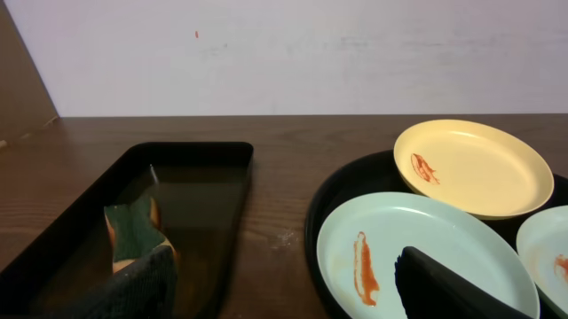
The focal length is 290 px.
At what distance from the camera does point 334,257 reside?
0.945 ft

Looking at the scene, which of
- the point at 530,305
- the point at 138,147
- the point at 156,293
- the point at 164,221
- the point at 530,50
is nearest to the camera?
the point at 156,293

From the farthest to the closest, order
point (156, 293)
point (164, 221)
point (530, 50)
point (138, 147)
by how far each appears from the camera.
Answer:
point (530, 50) → point (138, 147) → point (164, 221) → point (156, 293)

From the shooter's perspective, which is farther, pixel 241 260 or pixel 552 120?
pixel 552 120

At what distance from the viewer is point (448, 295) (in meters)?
0.07

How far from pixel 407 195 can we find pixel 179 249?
0.26 m

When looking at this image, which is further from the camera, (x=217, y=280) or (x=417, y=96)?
(x=417, y=96)

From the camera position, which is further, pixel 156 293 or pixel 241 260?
pixel 241 260

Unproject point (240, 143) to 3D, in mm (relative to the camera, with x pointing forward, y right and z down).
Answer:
(423, -68, -24)

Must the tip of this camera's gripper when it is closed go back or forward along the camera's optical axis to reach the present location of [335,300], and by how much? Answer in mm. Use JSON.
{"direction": "forward", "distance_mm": 137}

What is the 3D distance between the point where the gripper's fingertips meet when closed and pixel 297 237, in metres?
0.23

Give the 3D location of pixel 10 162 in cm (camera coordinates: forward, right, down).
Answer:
(48.0, -46.5, 0.4)

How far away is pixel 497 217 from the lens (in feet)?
1.01

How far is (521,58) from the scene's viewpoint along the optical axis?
529 mm

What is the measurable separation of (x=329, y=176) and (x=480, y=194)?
0.606 ft

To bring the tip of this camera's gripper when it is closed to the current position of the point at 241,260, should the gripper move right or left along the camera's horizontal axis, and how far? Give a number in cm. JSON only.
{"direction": "left", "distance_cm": 4.5}

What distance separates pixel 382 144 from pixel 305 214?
218 mm

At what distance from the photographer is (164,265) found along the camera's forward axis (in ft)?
0.30

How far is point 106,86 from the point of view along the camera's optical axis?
23.01 inches

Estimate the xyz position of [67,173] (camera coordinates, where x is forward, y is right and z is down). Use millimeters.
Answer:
(448, -345, 20)

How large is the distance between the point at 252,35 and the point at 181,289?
0.43 m

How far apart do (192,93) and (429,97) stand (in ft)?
1.57

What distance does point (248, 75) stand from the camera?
562 millimetres

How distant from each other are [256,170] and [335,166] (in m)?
0.12

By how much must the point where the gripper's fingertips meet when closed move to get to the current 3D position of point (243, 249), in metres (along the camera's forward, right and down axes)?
(0.214, -0.045, 0.062)

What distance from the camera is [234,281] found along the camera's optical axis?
0.905ft

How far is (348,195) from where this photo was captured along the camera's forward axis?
0.37 m
